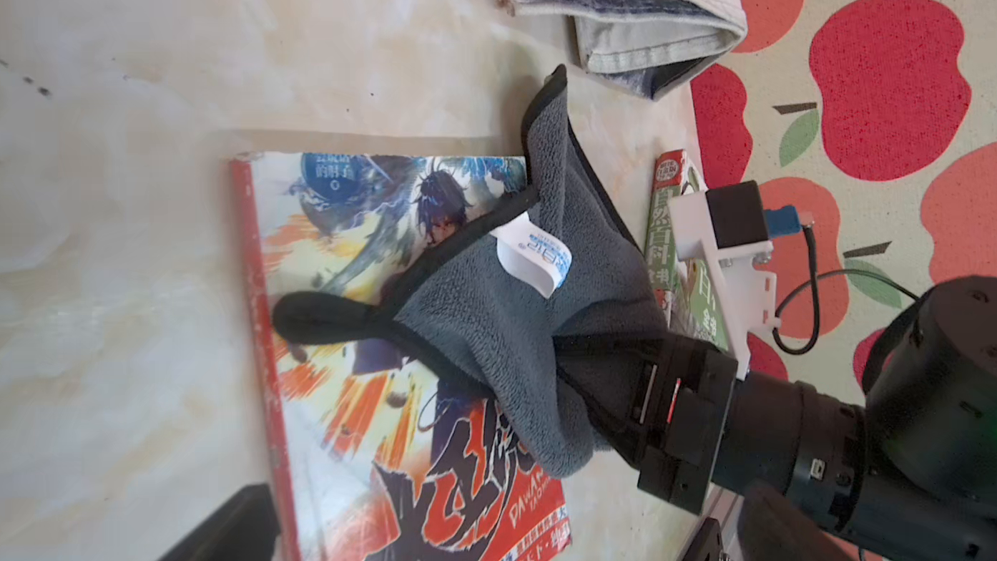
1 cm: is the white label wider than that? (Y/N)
Y
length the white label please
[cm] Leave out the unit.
4.2
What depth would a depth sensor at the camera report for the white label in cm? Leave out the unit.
24.3
